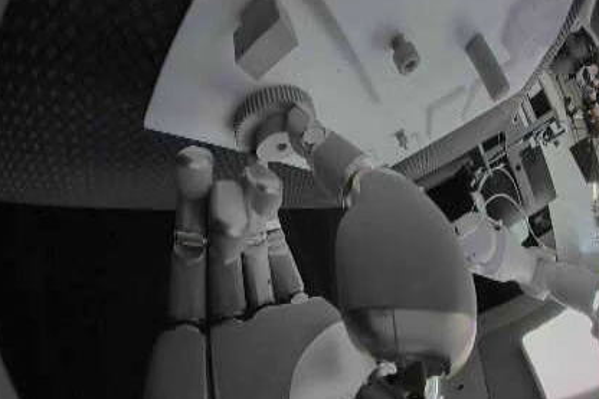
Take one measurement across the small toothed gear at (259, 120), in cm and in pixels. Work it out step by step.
Actual size ≈ 5.0 cm
Opposite edges: (236, 137), (301, 90)
Apparent size = √((301 − 236)² + (137 − 90)²) = 80 px
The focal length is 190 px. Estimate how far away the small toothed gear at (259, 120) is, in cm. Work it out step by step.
Distance = focal length × actual size / apparent size = 190 × 5.0 / 80 = 11.9 cm
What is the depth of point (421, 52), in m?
0.101
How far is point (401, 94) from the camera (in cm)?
14.7
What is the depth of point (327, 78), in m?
0.120
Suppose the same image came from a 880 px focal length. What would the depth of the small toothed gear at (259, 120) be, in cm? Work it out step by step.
Distance = focal length × actual size / apparent size = 880 × 5.0 / 80 = 55.0 cm
